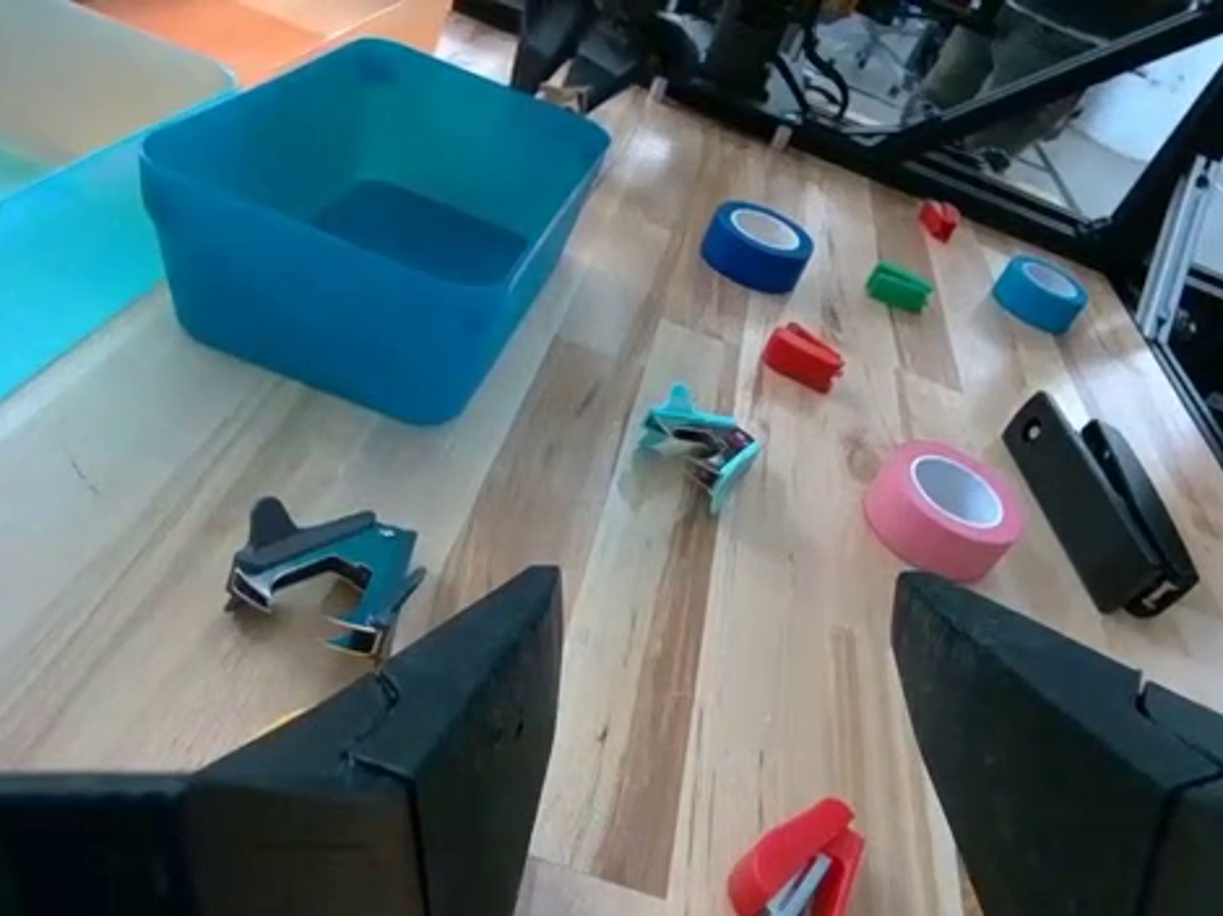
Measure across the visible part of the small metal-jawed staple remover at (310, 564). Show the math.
True size ≈ 4.4 cm
Edge pixels: (248, 541), (404, 599)
Size in the image = √((404 − 248)² + (599 − 541)²) = 166 px
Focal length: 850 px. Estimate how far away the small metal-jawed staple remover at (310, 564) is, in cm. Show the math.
Distance from the camera = focal length × true size / size in the image = 850 × 4.4 / 166 = 22.5 cm
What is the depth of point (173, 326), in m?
0.309
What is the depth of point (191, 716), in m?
0.210
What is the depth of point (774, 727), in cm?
26.7
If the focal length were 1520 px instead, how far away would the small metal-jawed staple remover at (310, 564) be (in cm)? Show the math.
Distance from the camera = focal length × true size / size in the image = 1520 × 4.4 / 166 = 40.3 cm
